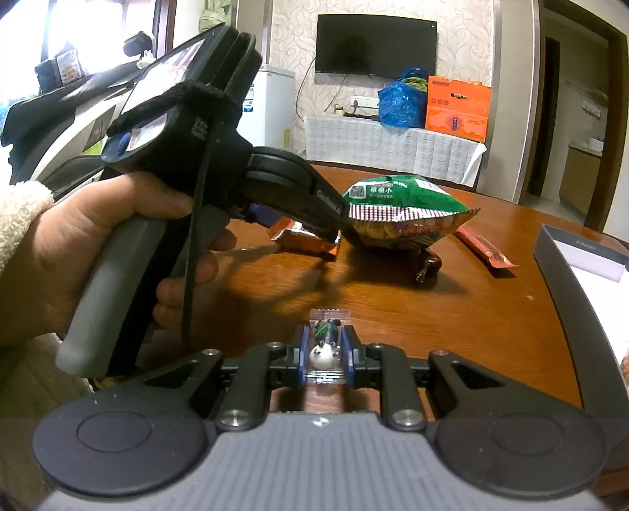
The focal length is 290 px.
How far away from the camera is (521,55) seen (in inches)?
55.57

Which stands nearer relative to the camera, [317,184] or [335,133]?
[317,184]

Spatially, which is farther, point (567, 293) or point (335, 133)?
point (335, 133)

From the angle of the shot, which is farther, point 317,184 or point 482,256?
point 482,256

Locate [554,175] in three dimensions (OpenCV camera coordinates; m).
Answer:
(2.927, -1.058, 2.678)

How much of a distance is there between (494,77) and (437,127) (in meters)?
0.767

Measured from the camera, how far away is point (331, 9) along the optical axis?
5.729ft

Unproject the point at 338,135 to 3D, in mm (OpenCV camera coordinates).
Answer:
(134, -859, 1888)

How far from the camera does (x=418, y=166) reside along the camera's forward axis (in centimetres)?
181.1

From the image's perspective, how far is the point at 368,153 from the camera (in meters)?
1.891

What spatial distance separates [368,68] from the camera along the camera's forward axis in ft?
6.243

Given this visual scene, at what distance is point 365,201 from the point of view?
0.235 meters

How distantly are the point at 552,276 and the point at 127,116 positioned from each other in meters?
0.377

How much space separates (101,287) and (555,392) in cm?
28.1

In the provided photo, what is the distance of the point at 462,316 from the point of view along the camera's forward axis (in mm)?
215

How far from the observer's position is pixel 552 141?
2.490 metres

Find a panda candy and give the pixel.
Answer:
[325,350]

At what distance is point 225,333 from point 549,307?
11.49 inches
